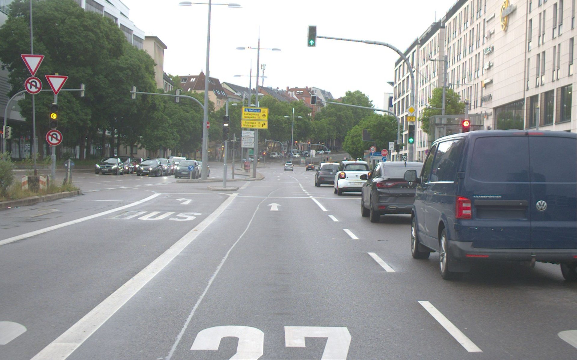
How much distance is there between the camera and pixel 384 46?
48735 millimetres

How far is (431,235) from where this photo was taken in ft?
51.1

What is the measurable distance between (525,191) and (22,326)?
6.29 metres

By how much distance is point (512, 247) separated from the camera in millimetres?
12533

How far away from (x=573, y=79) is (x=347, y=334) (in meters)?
67.9

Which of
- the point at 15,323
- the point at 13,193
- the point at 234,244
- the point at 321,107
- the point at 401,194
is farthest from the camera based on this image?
the point at 321,107

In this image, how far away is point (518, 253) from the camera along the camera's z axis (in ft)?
41.1

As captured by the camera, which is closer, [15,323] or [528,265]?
[15,323]

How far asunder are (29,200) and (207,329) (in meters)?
23.4

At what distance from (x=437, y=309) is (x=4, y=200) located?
829 inches

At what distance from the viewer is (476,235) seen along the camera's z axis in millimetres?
12606

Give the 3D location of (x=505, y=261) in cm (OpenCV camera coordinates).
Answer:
(264, 102, 1245)

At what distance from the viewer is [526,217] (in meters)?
12.5

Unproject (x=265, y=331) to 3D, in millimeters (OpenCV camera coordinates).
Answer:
(-193, 1420, 9461)

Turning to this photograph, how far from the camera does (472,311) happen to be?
35.3ft

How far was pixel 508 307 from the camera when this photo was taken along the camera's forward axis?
441 inches

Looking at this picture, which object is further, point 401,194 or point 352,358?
point 401,194

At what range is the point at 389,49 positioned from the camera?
48885mm

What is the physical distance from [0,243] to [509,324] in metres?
11.0

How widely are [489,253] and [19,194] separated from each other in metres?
22.0

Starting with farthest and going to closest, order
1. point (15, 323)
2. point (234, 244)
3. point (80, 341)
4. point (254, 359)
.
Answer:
point (234, 244) → point (15, 323) → point (80, 341) → point (254, 359)

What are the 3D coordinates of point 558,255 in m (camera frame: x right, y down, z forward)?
(3.28, 0.95, 12.43)

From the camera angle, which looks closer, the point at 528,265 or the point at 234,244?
the point at 528,265
